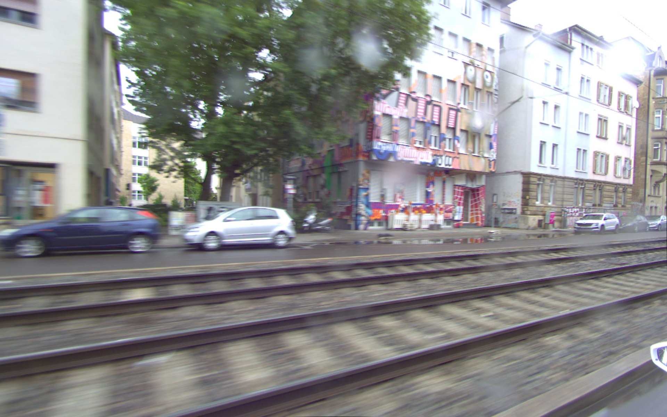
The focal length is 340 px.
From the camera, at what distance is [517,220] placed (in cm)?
2847

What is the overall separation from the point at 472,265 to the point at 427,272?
1485mm

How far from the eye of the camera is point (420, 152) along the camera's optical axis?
23.3 m

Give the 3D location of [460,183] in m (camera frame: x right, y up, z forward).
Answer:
(9.80, 2.07, 26.96)

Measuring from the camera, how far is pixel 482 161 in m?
26.8

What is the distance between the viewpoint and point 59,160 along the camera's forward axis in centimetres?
1418

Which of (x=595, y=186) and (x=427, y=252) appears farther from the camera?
(x=595, y=186)

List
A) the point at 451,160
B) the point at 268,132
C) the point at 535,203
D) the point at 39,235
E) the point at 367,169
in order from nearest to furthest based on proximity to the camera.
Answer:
the point at 39,235 < the point at 268,132 < the point at 367,169 < the point at 451,160 < the point at 535,203

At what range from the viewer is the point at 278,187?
3606 cm

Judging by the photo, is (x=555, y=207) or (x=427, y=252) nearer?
(x=427, y=252)

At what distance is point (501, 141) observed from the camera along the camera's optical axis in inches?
1178

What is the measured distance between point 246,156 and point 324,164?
8.03 meters

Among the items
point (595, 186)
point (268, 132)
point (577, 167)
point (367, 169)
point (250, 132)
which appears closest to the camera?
point (250, 132)

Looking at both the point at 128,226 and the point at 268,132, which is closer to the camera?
the point at 128,226

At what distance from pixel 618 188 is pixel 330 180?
33.4 meters

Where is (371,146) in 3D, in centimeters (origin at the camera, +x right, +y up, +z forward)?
(222, 383, 2122)

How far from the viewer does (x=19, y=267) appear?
24.8 ft

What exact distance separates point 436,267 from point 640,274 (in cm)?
517

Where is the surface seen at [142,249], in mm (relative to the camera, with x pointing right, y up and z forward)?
(-6232, -1194, 10998)

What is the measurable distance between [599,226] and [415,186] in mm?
14910

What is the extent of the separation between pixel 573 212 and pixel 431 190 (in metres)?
16.3

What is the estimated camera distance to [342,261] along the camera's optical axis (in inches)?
329

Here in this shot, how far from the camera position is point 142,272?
6.93m
